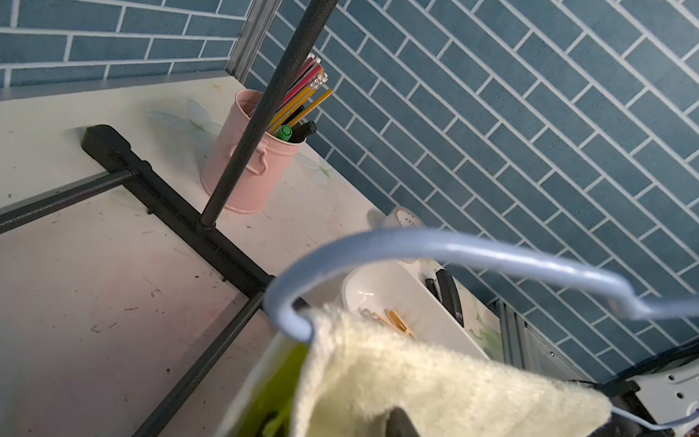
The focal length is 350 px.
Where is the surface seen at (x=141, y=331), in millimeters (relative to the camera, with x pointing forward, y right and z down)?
(282, -171, 86)

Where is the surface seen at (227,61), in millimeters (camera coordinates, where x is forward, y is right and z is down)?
(701, -250, -297)

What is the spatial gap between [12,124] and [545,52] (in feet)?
2.349

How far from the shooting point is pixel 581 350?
760 millimetres

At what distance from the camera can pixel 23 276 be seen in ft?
0.840

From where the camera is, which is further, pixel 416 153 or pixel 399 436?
pixel 416 153

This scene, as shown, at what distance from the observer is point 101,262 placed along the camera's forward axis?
297mm

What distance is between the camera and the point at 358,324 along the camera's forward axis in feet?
0.257

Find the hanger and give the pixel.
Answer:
[469,251]

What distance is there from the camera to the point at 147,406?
0.834 feet

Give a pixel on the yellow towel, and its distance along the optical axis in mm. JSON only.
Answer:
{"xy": [442, 399], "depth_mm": 100}

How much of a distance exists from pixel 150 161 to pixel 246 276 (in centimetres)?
18.3

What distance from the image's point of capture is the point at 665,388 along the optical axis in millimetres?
418

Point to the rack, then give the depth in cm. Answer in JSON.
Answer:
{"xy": [323, 1], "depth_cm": 26.1}

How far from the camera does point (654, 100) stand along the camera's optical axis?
0.568 meters

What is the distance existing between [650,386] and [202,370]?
493 millimetres

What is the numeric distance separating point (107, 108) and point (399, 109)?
481mm

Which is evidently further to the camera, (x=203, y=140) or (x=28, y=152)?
(x=203, y=140)

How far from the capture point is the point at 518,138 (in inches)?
25.48

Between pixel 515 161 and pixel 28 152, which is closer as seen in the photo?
pixel 28 152
